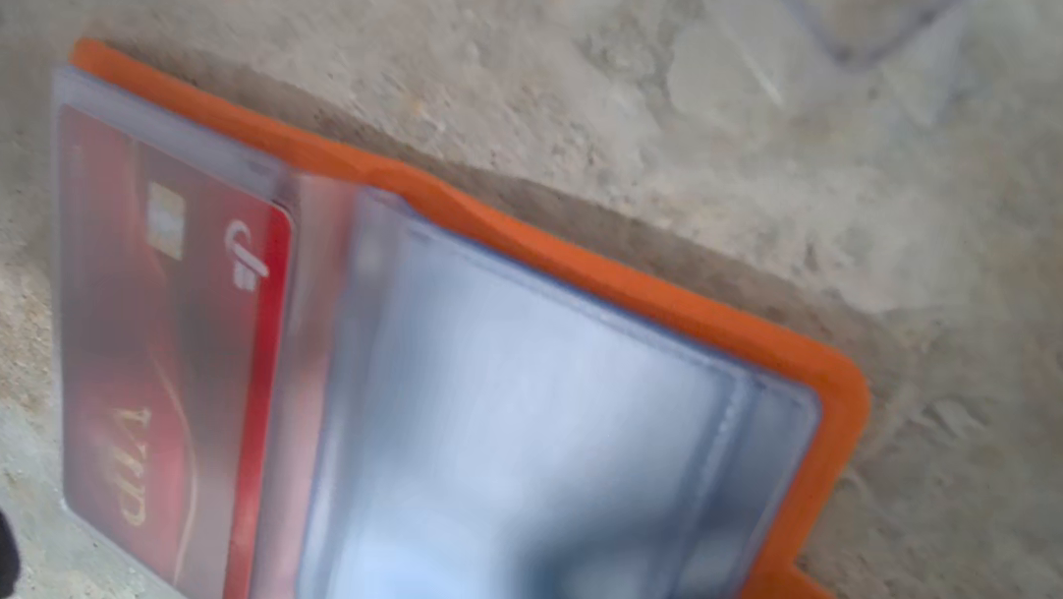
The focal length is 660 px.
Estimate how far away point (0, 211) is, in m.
0.150
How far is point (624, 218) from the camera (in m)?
0.094
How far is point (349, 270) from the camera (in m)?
0.110
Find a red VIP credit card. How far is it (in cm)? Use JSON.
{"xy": [176, 245], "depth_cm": 11.7}
